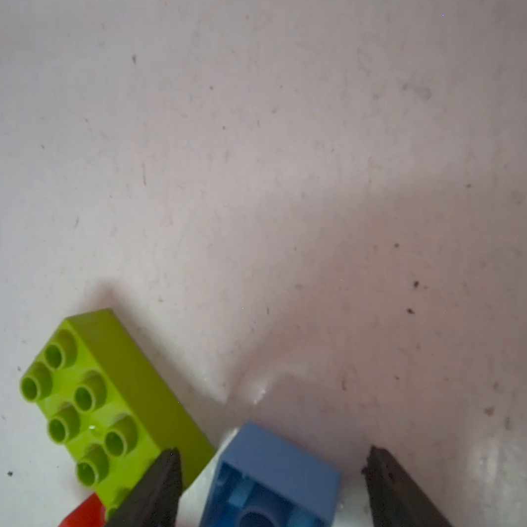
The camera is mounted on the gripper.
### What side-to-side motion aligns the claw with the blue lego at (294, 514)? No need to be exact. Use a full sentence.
The side-to-side move that centers the gripper on the blue lego is 7 mm right.

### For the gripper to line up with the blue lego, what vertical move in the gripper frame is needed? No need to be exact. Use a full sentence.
To line the gripper up with the blue lego in its own frame, it must move 6 mm down.

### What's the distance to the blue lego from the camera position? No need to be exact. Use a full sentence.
Relative to the camera, the blue lego sits at a depth of 89 mm.

